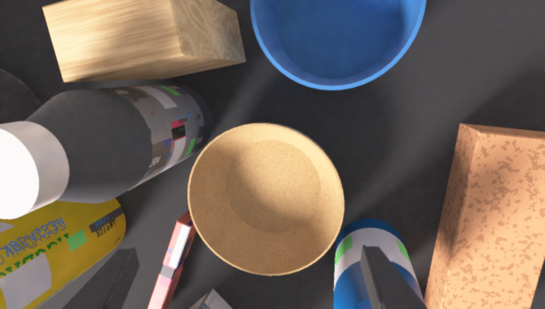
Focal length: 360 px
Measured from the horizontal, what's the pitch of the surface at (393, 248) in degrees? 90 degrees.
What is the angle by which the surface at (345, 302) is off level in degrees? 64 degrees.
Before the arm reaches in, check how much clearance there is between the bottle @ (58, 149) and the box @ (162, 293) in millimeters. 37 millimeters.
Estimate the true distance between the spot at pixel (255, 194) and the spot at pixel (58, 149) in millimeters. 131 millimeters.
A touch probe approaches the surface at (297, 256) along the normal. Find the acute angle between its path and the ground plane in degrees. 19 degrees.
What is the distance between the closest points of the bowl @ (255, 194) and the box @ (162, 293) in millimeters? 13 millimeters.
